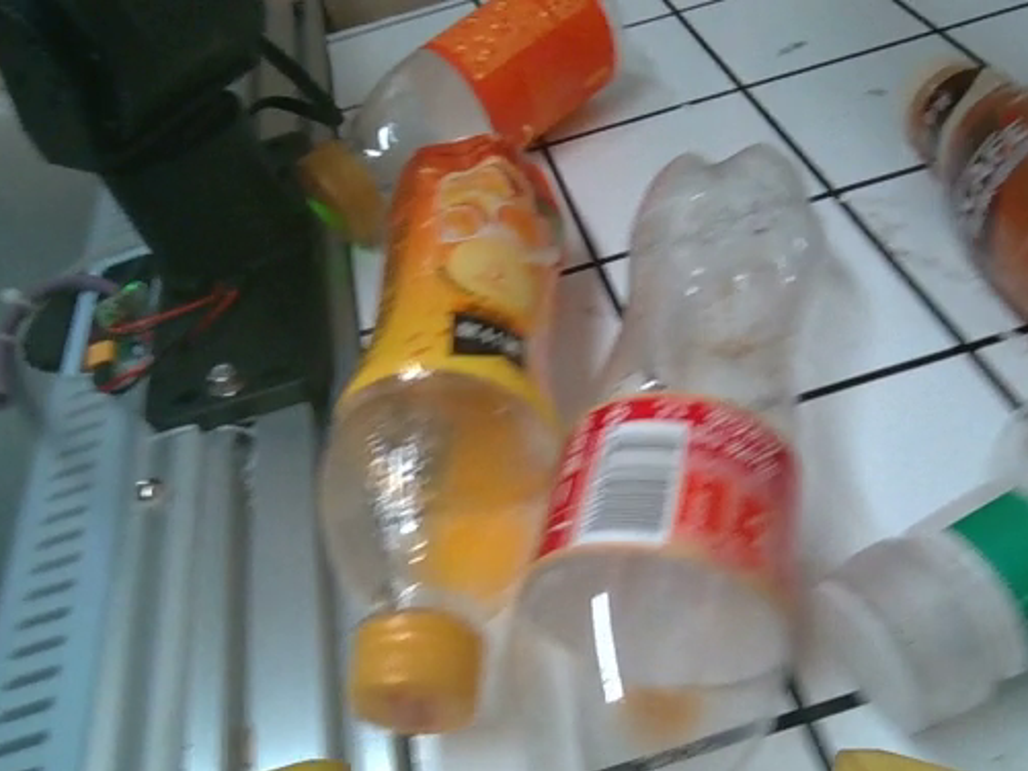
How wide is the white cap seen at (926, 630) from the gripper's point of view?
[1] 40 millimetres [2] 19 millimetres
[1]
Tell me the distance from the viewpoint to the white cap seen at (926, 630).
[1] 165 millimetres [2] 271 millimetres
[1]
